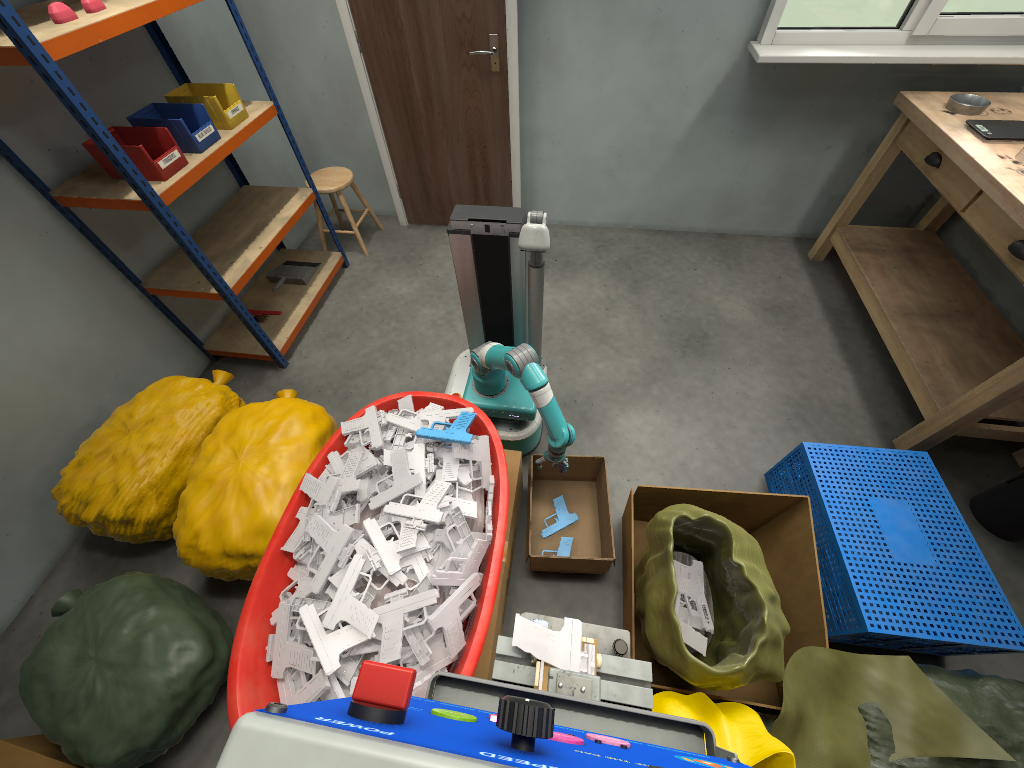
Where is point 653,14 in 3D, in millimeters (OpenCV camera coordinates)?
(679, -1773, 1905)

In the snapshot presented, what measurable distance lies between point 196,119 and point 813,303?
3.175 m

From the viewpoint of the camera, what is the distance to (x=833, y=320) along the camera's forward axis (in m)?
2.218

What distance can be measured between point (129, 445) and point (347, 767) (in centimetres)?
185.5

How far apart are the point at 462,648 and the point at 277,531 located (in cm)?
58.7

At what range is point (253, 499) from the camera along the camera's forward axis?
131.5 centimetres

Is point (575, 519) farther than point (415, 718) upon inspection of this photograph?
Yes

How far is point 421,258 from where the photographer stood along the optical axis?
8.809 feet

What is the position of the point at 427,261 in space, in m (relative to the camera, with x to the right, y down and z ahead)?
(-0.567, -0.821, 2.663)

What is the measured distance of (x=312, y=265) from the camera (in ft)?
8.235

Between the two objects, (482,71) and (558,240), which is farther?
(558,240)

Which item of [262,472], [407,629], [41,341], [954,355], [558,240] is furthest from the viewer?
[558,240]

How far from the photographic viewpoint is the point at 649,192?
2.582 metres

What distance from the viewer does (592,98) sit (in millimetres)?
2215

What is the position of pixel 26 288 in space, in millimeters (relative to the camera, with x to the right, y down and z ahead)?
(-1744, -343, 1426)

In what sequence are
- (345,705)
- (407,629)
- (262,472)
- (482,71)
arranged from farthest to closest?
(482,71) > (262,472) > (407,629) > (345,705)

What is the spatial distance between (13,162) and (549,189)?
2412 millimetres

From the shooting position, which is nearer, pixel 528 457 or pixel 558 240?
pixel 528 457

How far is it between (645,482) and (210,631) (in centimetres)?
164.2

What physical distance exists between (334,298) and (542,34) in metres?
1.833

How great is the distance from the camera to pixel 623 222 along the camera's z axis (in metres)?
2.775

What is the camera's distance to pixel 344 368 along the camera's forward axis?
214.1 cm

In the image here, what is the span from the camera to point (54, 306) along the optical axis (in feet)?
4.952
